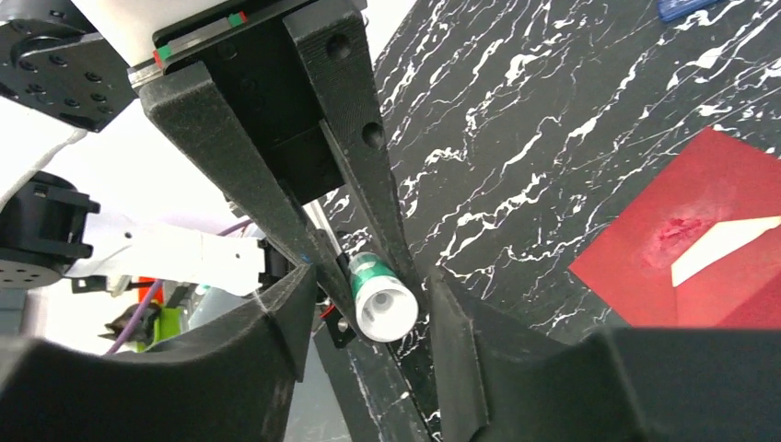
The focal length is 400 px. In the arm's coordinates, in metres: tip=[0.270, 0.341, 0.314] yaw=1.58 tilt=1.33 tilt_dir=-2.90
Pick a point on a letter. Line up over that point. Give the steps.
Letter: pixel (728, 247)
Spot straight below the gripper: (373, 273)
Offset right in the picture ≈ 0.096 m
Offset up in the picture ≈ 0.053 m
Picture right, in the arm's axes = (cos(yaw), sin(yaw)) = (cos(1.58), sin(1.58)) = (-0.009, 1.000)
Picture up, in the arm's axes = (-sin(yaw), cos(yaw)) = (-1.000, -0.009)
Move = offset right × picture right + offset up × picture up = 0.096 × (-0.009, 1.000) + 0.053 × (-1.000, -0.009) = (-0.054, 0.096) m
Goal = tip + move = (0.270, 0.341) + (-0.054, 0.096) = (0.216, 0.437) m
Distance to move = √((-0.054)² + 0.096²) = 0.110 m
Lined up before the move (within 0.02 m)? 0.110 ≥ 0.02, so no
